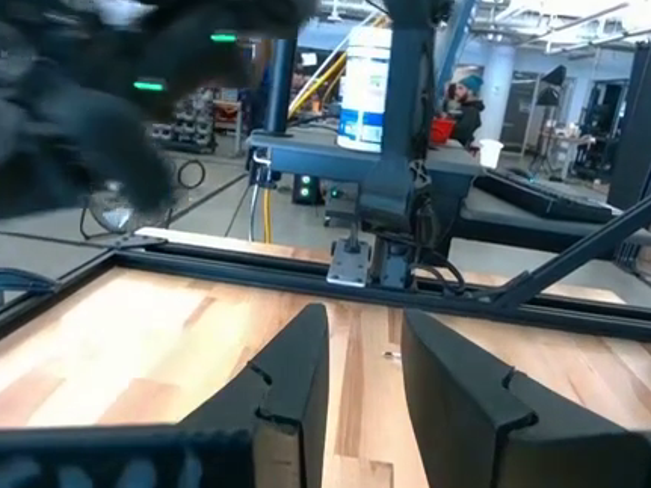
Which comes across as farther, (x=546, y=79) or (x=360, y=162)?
(x=546, y=79)

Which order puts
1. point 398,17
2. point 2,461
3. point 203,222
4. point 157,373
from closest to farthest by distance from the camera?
point 2,461 → point 157,373 → point 398,17 → point 203,222

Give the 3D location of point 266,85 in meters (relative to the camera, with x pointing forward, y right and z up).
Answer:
(0.973, -0.117, 0.316)

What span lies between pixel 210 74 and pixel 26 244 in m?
3.01

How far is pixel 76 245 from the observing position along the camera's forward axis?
113.02 inches

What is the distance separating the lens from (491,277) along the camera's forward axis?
0.71 m

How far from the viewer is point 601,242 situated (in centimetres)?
57.0

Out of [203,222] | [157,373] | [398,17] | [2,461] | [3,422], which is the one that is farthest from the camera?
[203,222]

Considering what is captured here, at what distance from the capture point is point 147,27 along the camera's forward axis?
0.27m

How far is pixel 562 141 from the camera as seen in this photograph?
4.19 metres

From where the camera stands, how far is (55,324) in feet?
1.58

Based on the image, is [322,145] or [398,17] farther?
[322,145]

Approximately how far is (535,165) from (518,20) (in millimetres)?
1261

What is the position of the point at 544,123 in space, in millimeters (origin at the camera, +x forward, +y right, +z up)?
(4225, 1903, 1050)

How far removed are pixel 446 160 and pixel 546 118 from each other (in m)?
3.82

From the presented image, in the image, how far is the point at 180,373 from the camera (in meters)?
0.43

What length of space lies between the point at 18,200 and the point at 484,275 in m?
0.62

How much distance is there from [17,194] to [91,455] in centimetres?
24.7

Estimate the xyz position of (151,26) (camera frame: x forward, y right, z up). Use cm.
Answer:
(27.0, -9.6, 12.1)

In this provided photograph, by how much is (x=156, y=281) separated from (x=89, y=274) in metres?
0.08

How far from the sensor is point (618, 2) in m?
3.95

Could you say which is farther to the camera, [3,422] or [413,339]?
[3,422]

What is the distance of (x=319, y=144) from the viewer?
3.053 feet
